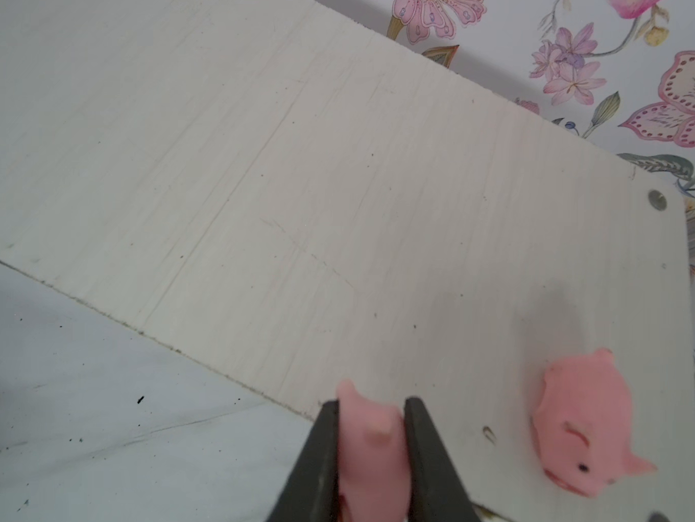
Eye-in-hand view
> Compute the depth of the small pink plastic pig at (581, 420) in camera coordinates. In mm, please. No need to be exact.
124 mm
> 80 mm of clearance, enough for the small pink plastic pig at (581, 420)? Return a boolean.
True
